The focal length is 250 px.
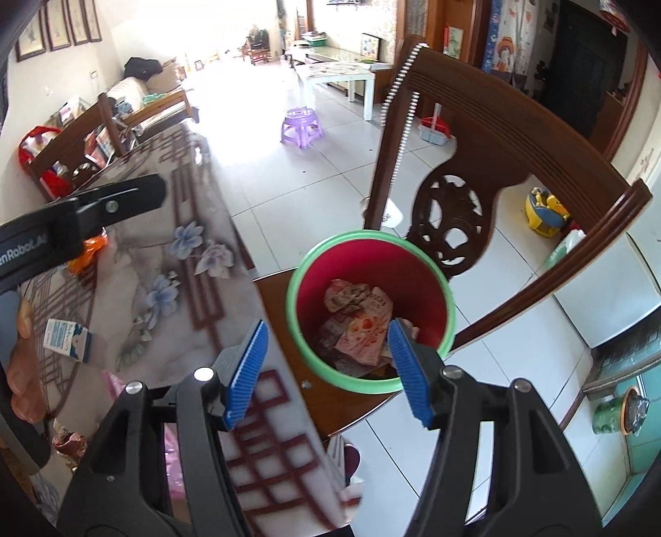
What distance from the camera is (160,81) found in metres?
1.938

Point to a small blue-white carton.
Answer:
[68,341]

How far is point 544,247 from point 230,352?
1.727 m

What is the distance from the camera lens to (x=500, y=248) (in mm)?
1157

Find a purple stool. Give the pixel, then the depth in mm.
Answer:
(302, 128), 1605 mm

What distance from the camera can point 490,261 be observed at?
1.117 m

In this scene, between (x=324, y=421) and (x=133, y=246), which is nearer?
(x=133, y=246)

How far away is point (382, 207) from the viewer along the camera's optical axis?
0.546 meters

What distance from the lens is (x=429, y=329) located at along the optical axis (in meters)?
0.388

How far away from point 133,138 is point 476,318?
2380mm

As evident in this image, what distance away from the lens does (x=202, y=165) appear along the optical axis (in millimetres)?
424

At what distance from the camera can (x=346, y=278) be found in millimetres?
465

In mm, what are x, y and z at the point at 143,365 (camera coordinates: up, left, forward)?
(-124, 216, 218)

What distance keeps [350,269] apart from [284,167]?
1307 mm

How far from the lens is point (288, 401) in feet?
0.699

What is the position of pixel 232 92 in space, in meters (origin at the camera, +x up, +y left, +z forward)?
(2.141, 1.233, 2.595)

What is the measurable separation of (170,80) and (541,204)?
146.25 inches

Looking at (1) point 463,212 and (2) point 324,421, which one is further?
(2) point 324,421

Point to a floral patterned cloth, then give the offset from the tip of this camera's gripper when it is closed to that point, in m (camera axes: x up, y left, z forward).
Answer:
(174,264), offset (0.029, 0.205, 0.163)

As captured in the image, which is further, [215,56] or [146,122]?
[215,56]
